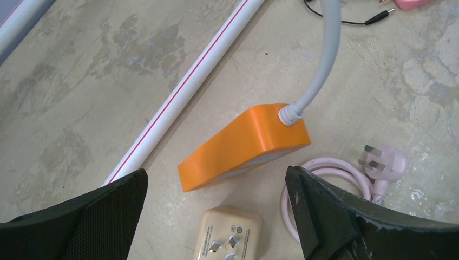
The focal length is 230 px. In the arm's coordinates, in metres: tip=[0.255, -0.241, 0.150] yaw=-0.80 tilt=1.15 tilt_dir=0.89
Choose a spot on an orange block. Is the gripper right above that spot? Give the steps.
Orange block: pixel (255, 140)
Spot straight below the gripper: (255, 184)
Offset right in the image ≈ 0.023 m
Offset up in the image ≈ 0.017 m
Image right, in the arm's axes = (cos(yaw), sin(yaw)) = (cos(-0.80), sin(-0.80)) = (0.697, -0.717)
Image up, in the arm's axes = (-sin(yaw), cos(yaw)) = (0.717, 0.697)
Move = offset right * image right + offset up * image up = 0.023 * (0.697, -0.717) + 0.017 * (0.717, 0.697) = (0.028, -0.005) m
Target = tip + move = (0.255, -0.241) + (0.028, -0.005) = (0.283, -0.246) m
Length of the move = sqrt(0.028^2 + (-0.005)^2) = 0.028 m
Lined up (within 0.02 m)? 0.028 >= 0.02, so no
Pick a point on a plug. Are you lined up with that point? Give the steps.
Plug: pixel (385, 162)
Spot straight below the gripper: (255, 184)
Offset right in the image ≈ 0.131 m
Offset up in the image ≈ 0.017 m
Image right, in the arm's axes = (cos(yaw), sin(yaw)) = (cos(-0.80), sin(-0.80)) = (0.697, -0.717)
Image up, in the arm's axes = (-sin(yaw), cos(yaw)) = (0.717, 0.697)
Move = offset right * image right + offset up * image up = 0.131 * (0.697, -0.717) + 0.017 * (0.717, 0.697) = (0.103, -0.082) m
Target = tip + move = (0.255, -0.241) + (0.103, -0.082) = (0.358, -0.323) m
Length of the move = sqrt(0.103^2 + (-0.082)^2) = 0.132 m
Lined up (within 0.02 m)? 0.132 >= 0.02, so no
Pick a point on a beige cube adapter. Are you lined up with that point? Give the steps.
Beige cube adapter: pixel (228, 238)
Spot straight below the gripper: (255, 184)
Offset right in the image ≈ -0.017 m
Offset up in the image ≈ -0.052 m
Image right, in the arm's axes = (cos(yaw), sin(yaw)) = (cos(-0.80), sin(-0.80)) = (0.697, -0.717)
Image up, in the arm's axes = (-sin(yaw), cos(yaw)) = (0.717, 0.697)
Move = offset right * image right + offset up * image up = -0.017 * (0.697, -0.717) + (-0.052) * (0.717, 0.697) = (-0.049, -0.024) m
Target = tip + move = (0.255, -0.241) + (-0.049, -0.024) = (0.206, -0.265) m
Length of the move = sqrt((-0.049)^2 + (-0.024)^2) = 0.055 m
Lined up (within 0.02 m)? 0.055 >= 0.02, so no
